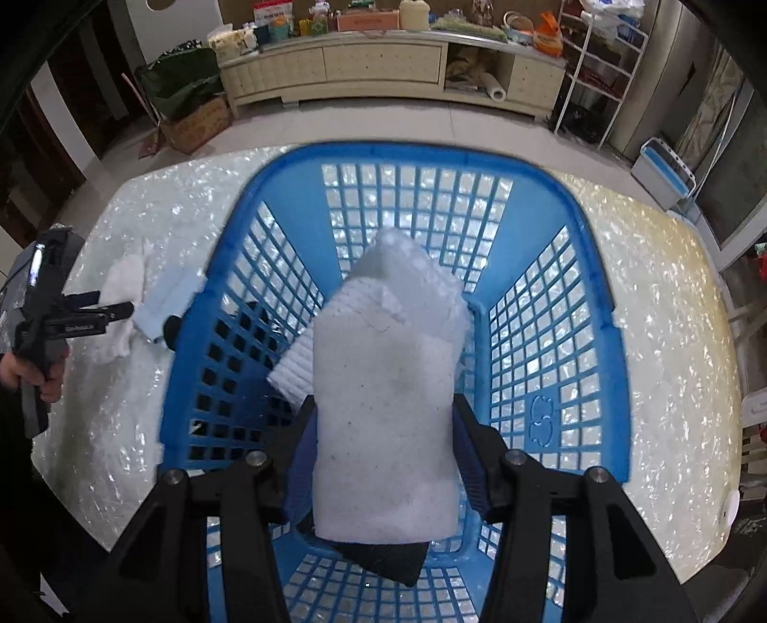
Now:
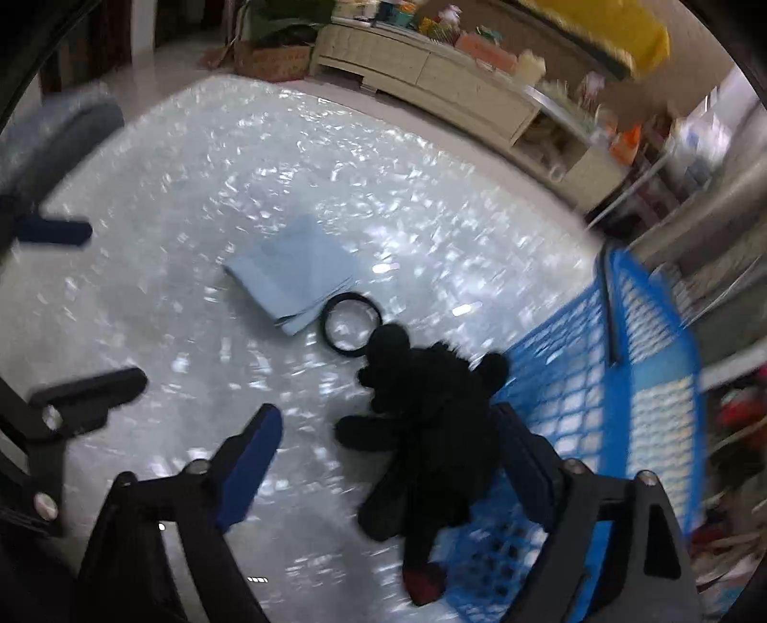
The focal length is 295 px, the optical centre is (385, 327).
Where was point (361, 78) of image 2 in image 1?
[280, 98]
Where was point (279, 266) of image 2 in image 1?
[159, 310]
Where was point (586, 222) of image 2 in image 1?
[551, 128]
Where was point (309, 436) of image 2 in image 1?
hidden
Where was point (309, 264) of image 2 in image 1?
[173, 301]
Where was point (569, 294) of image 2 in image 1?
hidden
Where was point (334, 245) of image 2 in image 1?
[186, 281]
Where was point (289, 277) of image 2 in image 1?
[163, 314]
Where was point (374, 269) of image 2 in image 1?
hidden
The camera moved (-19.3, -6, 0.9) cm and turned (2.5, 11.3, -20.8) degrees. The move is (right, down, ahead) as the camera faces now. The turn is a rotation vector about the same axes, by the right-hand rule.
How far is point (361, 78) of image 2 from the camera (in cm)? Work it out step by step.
Match in image 1: (280, 98)
Lens distortion: too large to triangulate
Depth by eye ≈ 114.7 cm
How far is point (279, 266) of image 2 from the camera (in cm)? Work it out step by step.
Match in image 1: (159, 310)
Lens distortion: too large to triangulate
Depth by eye ≈ 19.0 cm
